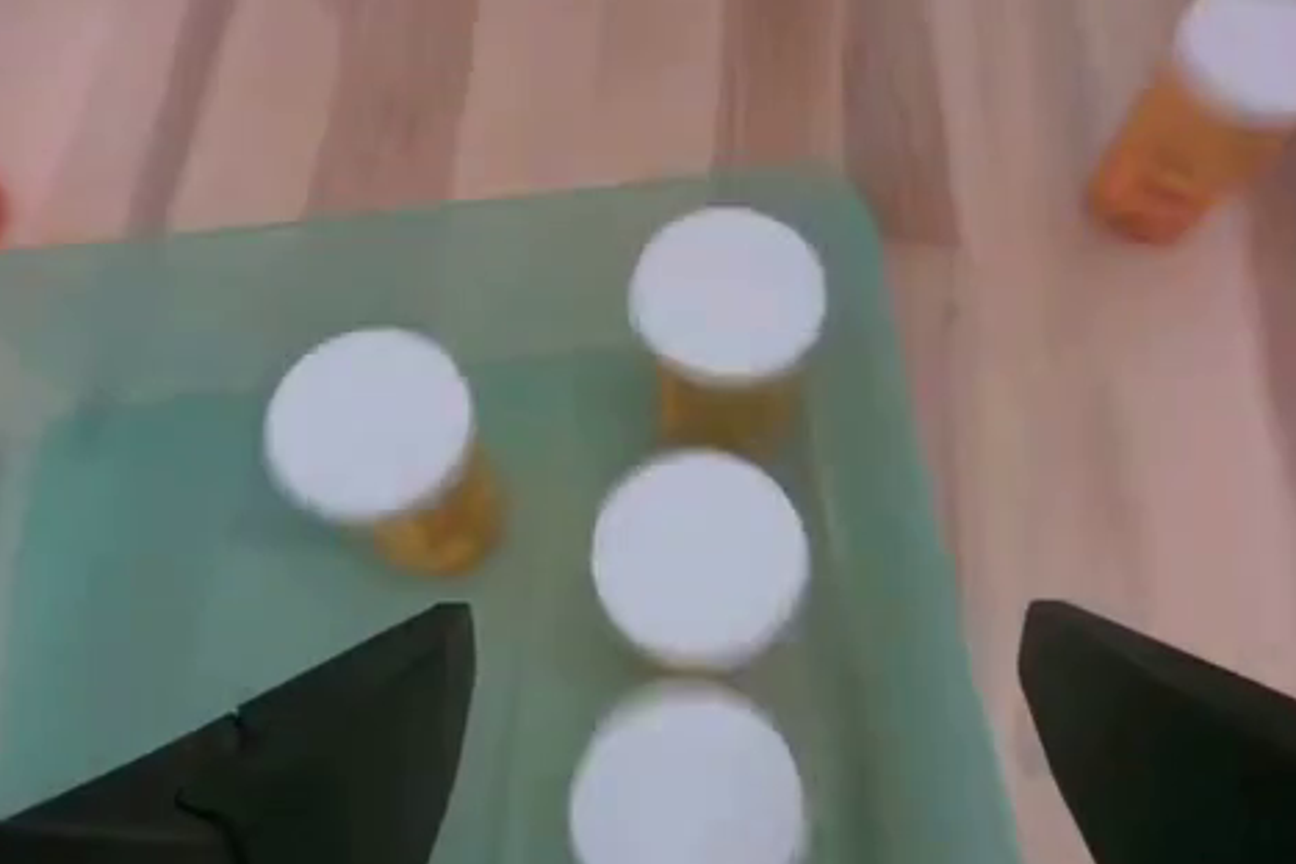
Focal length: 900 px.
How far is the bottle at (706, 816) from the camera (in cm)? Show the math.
True span ≈ 4.3 cm
Edges: (569, 816), (804, 816)
Span in the image = 804 - 569 = 235 px
Distance = focal length * true span / span in the image = 900 * 4.3 / 235 = 16.5 cm
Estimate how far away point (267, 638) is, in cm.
24.6
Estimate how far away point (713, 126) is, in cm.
30.5
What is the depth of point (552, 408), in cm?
26.9
